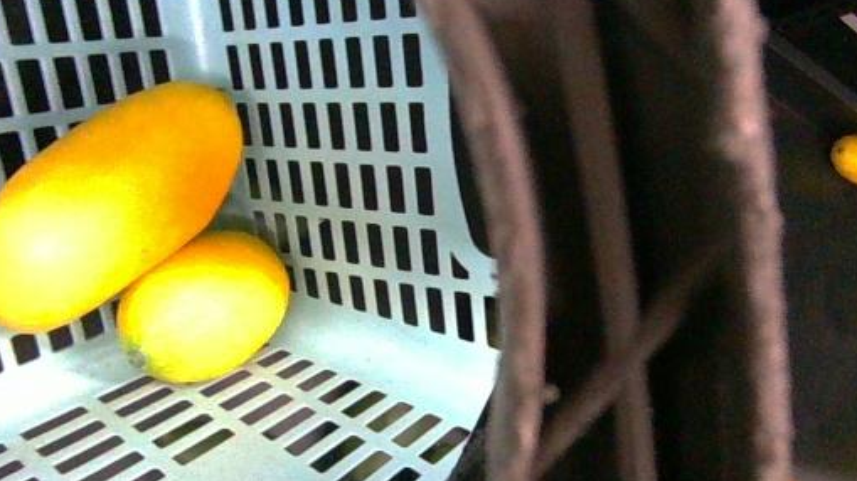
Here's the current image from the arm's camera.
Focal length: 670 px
Q: Ranked by vertical place in the image, with rank 1 nearest the top edge, which of the lemon or the mango has the lower-numbered rank?
a: the lemon
b: the mango
A: b
Q: Which of the lemon or the mango survives longer if the picture is cropped upward from its bottom?
a: the mango
b: the lemon
A: a
Q: Is a left pan the correct fix for the lemon being off-centre?
a: yes
b: no
A: a
